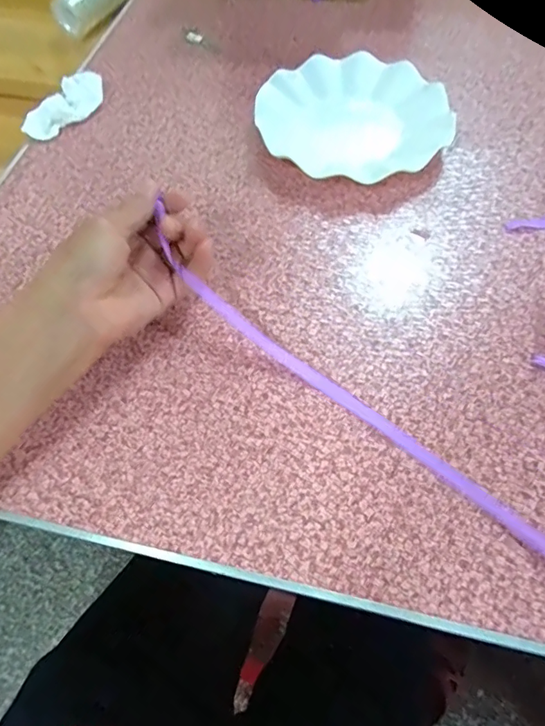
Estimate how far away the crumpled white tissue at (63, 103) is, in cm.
49.3
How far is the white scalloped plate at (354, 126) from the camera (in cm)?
47.1
